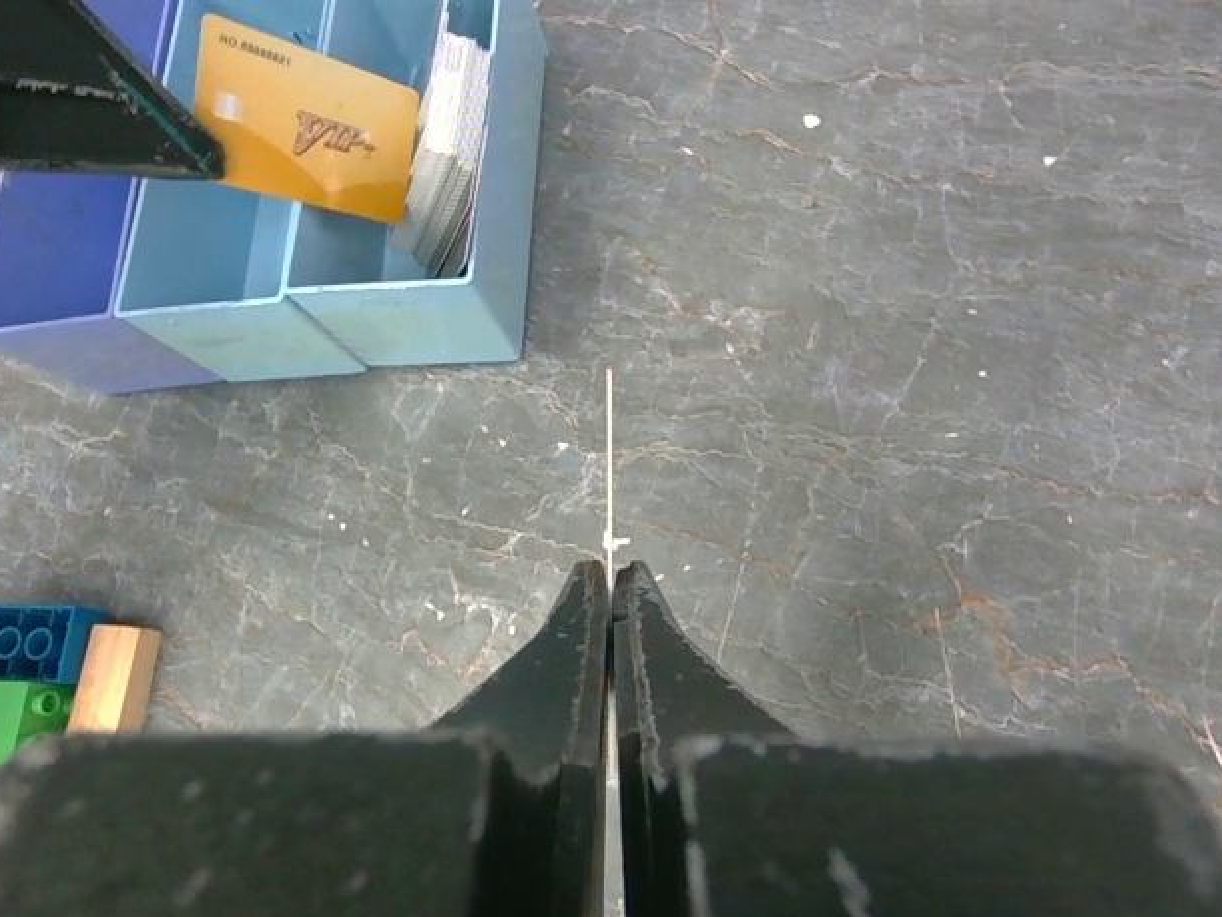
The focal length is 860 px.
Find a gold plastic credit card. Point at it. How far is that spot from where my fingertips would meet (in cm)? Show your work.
Where the fingertips would meet: pixel (612, 578), depth ≈ 15.0 cm
Gold plastic credit card: pixel (311, 120), depth ≈ 31.1 cm
Forward = object depth − fingertip depth = 31.1 − 15.0 = 16.1 cm
Right of the fingertips ≈ -11.1 cm
Down from the fingertips ≈ -14.8 cm
Straight-line distance = √(forward² + right² + down²) = √(16.1² + (-11.1)² + (-14.8)²) = 24.5 cm
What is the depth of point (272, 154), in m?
0.306
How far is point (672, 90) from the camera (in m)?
0.393
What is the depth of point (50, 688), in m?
0.349
